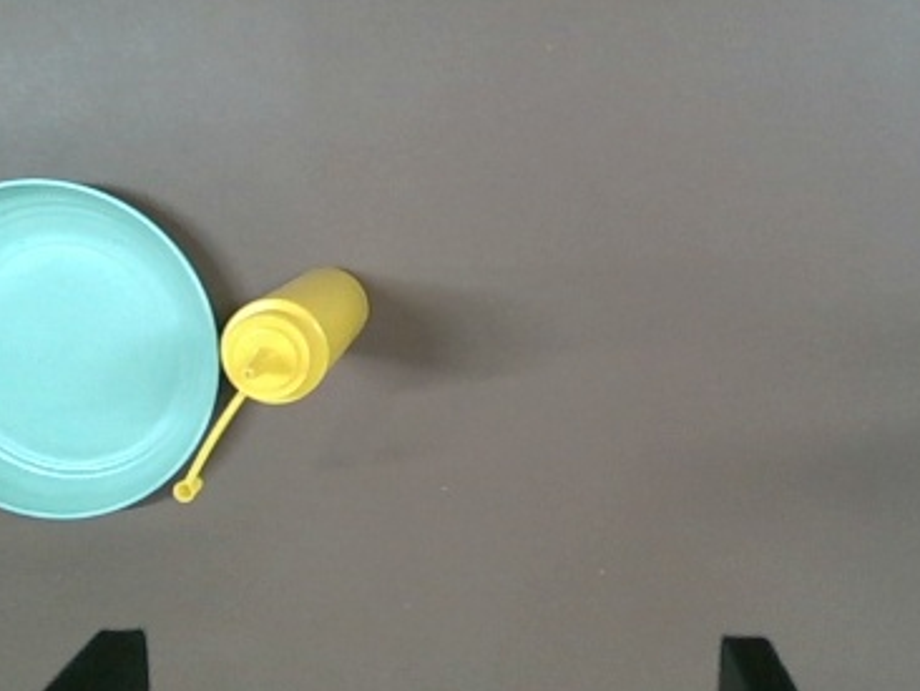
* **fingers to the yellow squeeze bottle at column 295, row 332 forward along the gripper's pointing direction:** 10.5 in
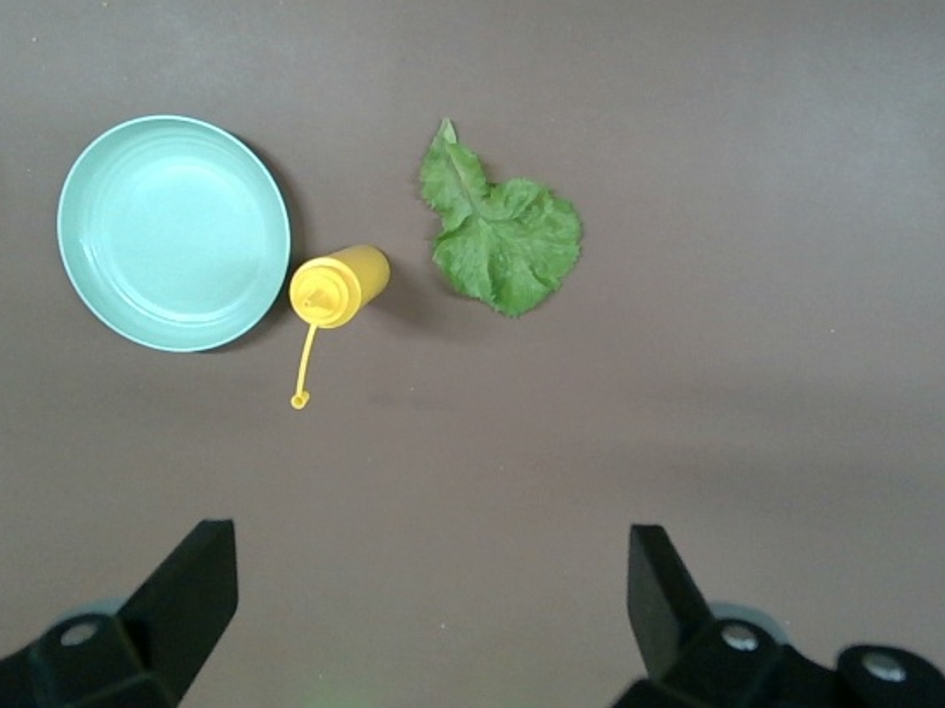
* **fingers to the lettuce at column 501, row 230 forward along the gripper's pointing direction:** 16.0 in
